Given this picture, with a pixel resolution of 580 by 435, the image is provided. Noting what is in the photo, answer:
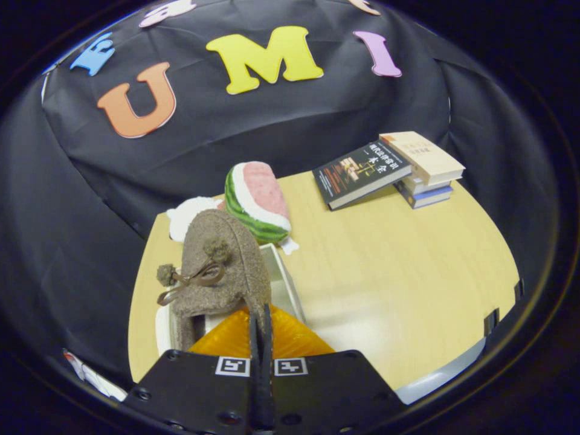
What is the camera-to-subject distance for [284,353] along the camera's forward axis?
0.08 metres

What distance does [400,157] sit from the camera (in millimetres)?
461

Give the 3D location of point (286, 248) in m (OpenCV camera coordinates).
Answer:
(-0.009, 0.087, 0.474)

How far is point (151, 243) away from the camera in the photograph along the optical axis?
23.39 inches

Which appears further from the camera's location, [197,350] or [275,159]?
[275,159]

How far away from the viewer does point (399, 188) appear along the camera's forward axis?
524 mm

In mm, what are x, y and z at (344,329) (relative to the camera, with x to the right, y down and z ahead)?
(111, 241, 300)

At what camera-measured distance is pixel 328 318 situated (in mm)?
325

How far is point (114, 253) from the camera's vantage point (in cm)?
62.1

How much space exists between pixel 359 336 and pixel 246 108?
803 millimetres

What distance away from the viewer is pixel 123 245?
26.88 inches

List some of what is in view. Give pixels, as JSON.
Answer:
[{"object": "open storage box", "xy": [283, 284]}, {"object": "brown shoe", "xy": [218, 272]}]

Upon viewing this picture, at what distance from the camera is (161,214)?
72.4 centimetres

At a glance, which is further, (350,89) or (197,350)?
(350,89)

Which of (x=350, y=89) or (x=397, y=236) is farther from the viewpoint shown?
(x=350, y=89)

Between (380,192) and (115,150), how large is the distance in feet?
3.35

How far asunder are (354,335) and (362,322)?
0.109 ft

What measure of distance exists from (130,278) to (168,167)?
666 mm
